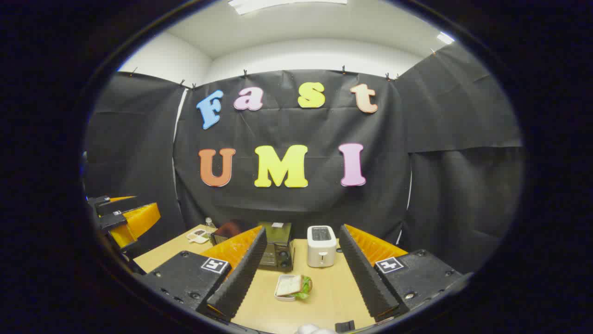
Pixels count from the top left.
(1) Report the point-to-point distance between the surface at (x=354, y=146) and the surface at (x=327, y=96). Measure in m. Number only.
Solution: 0.472
(2) what is distance of the toaster at pixel (x=321, y=245) to the camera
Measure in m. Number only.
Solution: 0.532
(3) i need the depth for the surface at (x=208, y=242)
Measure in m. Number only.
Solution: 0.694
